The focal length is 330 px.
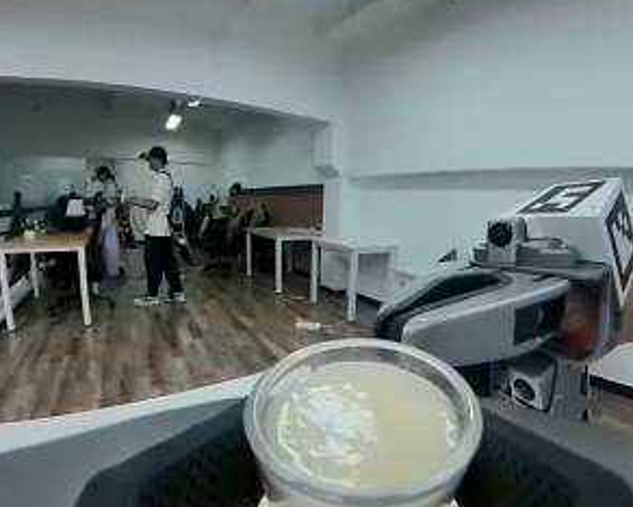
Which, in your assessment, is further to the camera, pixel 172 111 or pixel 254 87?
pixel 172 111

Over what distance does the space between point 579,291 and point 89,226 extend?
4235mm

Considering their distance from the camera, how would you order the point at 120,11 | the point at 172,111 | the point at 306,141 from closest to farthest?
1. the point at 120,11
2. the point at 306,141
3. the point at 172,111

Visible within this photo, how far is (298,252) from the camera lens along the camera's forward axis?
4.56 m

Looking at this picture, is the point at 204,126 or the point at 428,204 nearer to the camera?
the point at 428,204

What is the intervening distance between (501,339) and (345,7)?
3.62 metres

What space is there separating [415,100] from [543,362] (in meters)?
2.99

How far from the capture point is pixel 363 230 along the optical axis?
3546mm

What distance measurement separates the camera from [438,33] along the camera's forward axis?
7.780ft

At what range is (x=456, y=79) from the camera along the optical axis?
229.9cm

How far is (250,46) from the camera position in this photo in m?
2.90

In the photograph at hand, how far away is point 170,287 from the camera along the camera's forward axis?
3573 mm

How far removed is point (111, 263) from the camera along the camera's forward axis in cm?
382.2

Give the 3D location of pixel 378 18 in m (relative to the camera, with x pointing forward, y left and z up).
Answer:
(2.787, -0.557, 2.343)

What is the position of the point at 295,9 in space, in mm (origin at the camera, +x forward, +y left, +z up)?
(2928, 273, 2509)

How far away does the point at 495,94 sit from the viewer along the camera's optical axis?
2.05 m

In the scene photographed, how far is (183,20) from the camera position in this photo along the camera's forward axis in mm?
2549

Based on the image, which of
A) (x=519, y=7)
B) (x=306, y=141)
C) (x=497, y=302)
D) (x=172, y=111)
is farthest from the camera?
(x=172, y=111)

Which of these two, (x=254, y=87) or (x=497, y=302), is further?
(x=254, y=87)

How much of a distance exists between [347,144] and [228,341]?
239.2 centimetres

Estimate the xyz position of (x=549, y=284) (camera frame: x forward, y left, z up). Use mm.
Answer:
(144, -120, -17)

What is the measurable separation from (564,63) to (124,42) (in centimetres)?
340.3

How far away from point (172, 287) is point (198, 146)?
11.880 feet
